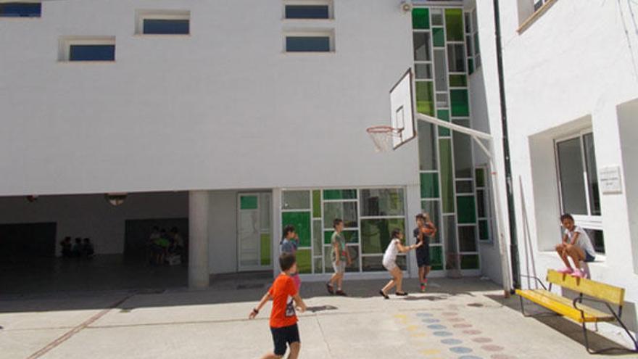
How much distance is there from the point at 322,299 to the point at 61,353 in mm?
5042

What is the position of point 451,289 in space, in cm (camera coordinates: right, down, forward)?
(320, 267, 955)

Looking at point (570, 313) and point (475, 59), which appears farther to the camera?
point (475, 59)

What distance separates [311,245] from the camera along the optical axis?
11297 mm

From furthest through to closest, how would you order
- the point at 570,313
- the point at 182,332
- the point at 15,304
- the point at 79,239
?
the point at 79,239, the point at 15,304, the point at 182,332, the point at 570,313

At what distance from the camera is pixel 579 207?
7402 millimetres

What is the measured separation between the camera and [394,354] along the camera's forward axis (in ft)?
18.5

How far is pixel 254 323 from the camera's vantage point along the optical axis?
738cm

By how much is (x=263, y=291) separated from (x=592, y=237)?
7.21 metres

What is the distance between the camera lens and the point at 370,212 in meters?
11.4

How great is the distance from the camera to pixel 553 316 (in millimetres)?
7055

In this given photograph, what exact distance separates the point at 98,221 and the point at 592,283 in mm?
21161

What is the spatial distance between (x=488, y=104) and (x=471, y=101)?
4.95 feet

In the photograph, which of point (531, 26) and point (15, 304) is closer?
point (531, 26)

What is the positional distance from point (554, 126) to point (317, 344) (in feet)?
18.5

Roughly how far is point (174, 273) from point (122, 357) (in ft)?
27.4

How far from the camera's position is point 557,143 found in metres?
7.98

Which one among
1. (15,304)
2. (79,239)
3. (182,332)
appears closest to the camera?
(182,332)

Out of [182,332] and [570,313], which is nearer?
[570,313]

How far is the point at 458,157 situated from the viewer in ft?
38.7

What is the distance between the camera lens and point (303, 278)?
11156 mm

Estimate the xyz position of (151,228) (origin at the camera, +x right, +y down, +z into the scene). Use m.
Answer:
(-8.68, 2.56, 20.50)

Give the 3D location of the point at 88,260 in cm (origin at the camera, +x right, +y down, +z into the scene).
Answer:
(-1061, 371, 1819)
